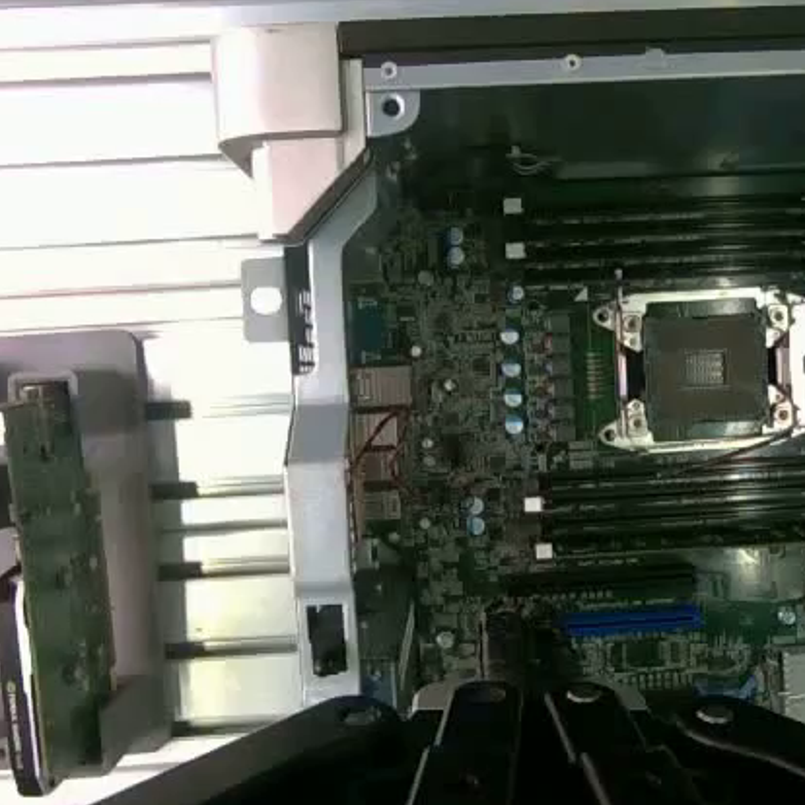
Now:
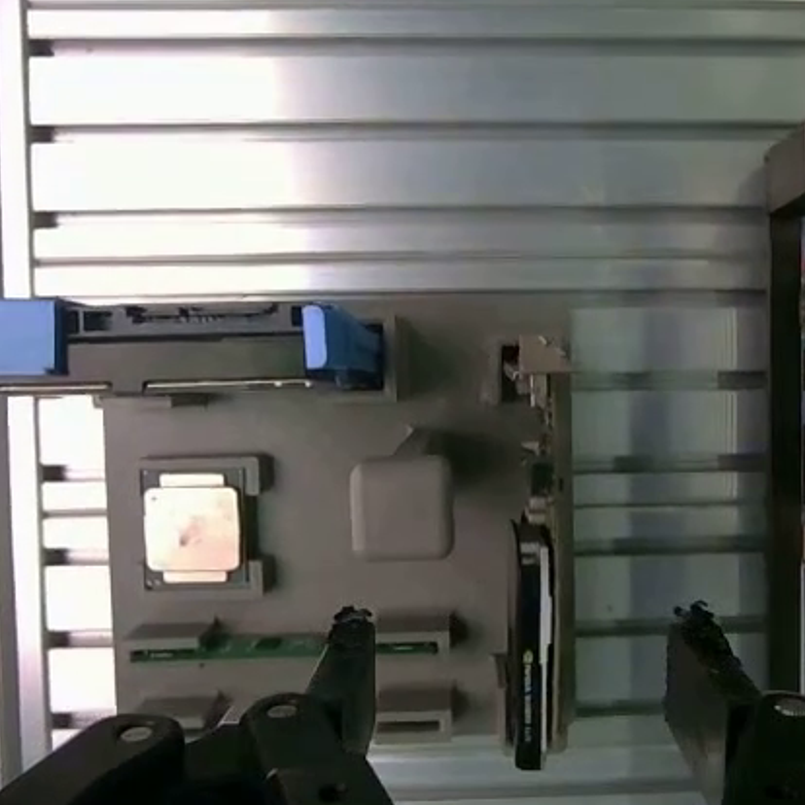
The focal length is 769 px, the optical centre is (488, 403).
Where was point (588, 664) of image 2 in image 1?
[184, 684]
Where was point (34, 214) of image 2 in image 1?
out of view
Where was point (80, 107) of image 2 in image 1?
out of view
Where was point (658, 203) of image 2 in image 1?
[222, 233]
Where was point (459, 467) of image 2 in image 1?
hidden
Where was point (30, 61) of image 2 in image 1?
out of view
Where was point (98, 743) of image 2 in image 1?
on the gripper
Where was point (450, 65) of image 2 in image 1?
[13, 108]
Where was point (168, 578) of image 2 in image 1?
out of view
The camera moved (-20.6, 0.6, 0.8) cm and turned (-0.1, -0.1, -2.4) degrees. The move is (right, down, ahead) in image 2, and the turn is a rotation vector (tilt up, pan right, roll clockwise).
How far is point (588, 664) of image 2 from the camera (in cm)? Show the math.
Match in image 1: (184, 684)
Lens distortion: small
With the camera's turn undone = (184, 684) rotated by (0.1, 0.1, 2.4) degrees = (174, 669)
Parallax in x = 174 - 588 = -414 px
Pixels from centre = 174 - 488 = -314 px
Depth = (focal length · move right - pixels from centre · move ahead) / parallax = (769 · (-20.6) - (-314) · 0.8) / (-414) = (-15841.4 - (-251.2)) / (-414) = -15590.2 / (-414) = 37.7 cm
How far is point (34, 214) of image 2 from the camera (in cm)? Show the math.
Match in image 1: out of view, so can't triangulate
Depth by eye ≈ 36.1 cm
